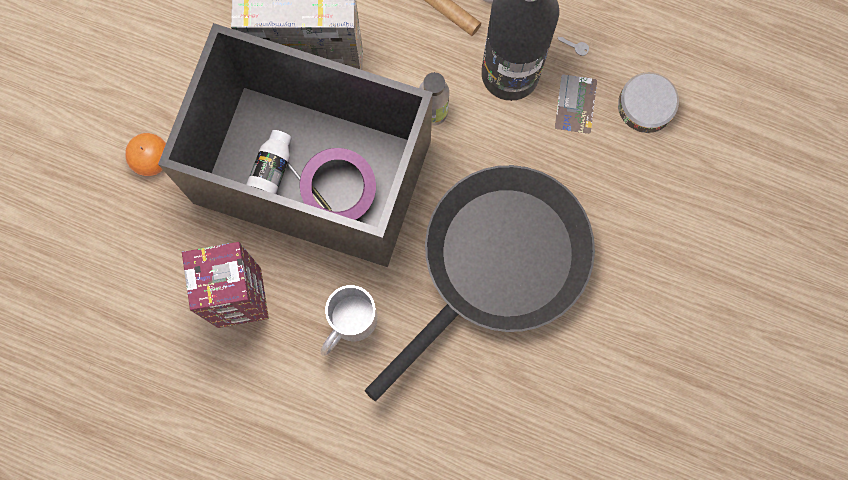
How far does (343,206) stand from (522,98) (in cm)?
31.3

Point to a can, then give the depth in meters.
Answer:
(648, 102), 1.588 meters

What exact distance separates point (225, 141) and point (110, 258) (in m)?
0.238

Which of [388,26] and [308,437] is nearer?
[308,437]

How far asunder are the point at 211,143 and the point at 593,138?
21.95 inches

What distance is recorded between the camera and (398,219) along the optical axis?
4.912ft

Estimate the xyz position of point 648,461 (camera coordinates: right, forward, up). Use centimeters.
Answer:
(31.4, 152.2, -31.0)

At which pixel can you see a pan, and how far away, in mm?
[502, 256], 1574 mm

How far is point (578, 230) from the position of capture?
1.561 metres

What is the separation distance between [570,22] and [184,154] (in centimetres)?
61.8

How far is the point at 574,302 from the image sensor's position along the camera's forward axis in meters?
1.520

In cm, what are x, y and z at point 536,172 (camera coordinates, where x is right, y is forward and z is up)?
(16.1, 155.7, 9.7)

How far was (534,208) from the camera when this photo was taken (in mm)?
1588

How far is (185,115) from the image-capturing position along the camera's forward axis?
138.8cm

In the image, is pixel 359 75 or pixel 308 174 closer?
pixel 359 75

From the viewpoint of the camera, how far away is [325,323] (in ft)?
5.111

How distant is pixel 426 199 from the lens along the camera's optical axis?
159.4cm

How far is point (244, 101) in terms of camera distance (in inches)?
63.74

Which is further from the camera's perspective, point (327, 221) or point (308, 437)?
point (308, 437)
